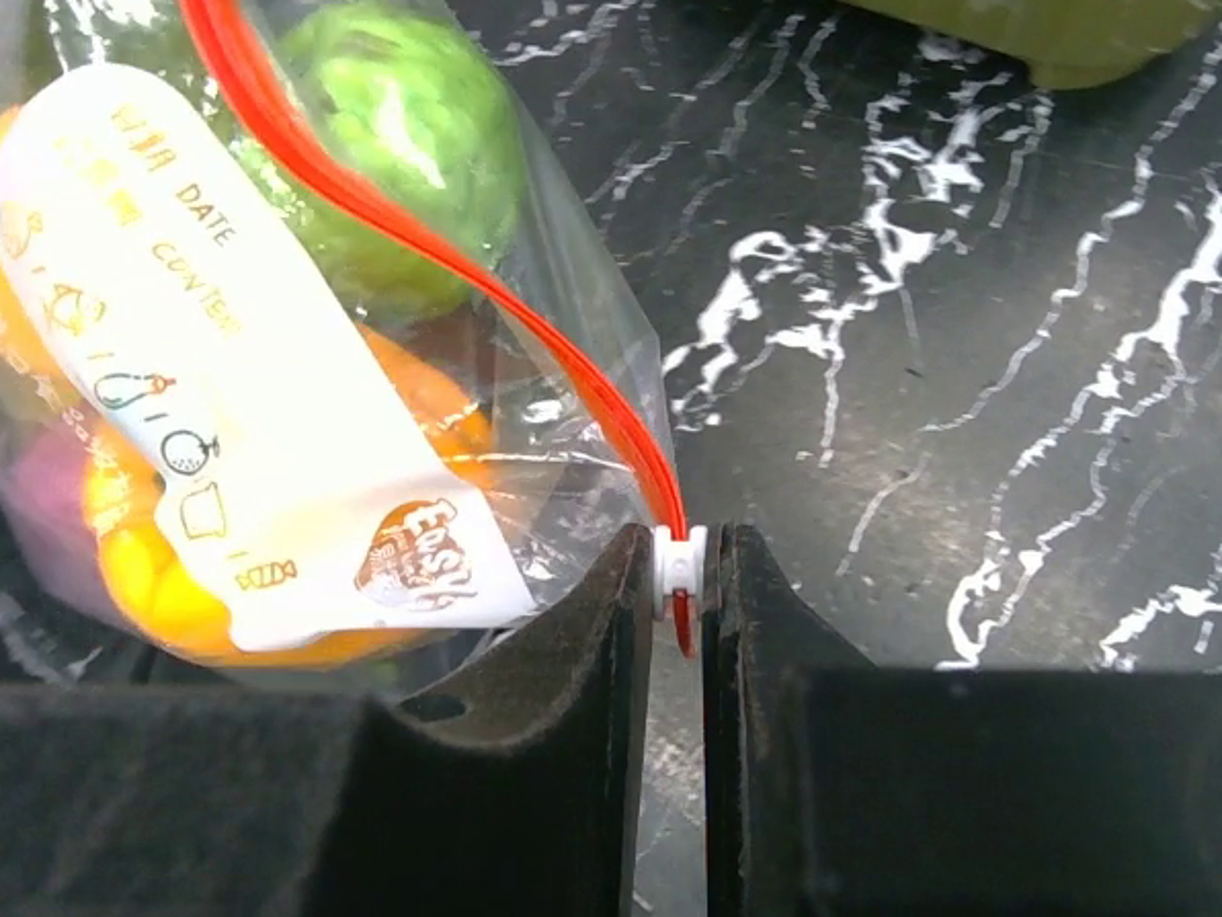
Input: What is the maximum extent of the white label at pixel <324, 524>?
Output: ~11.5 centimetres.
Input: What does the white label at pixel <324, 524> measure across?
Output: ~4.6 centimetres.
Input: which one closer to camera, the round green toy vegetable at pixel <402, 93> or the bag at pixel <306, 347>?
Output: The bag.
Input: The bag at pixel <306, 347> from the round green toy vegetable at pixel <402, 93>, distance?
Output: ~6.2 centimetres.
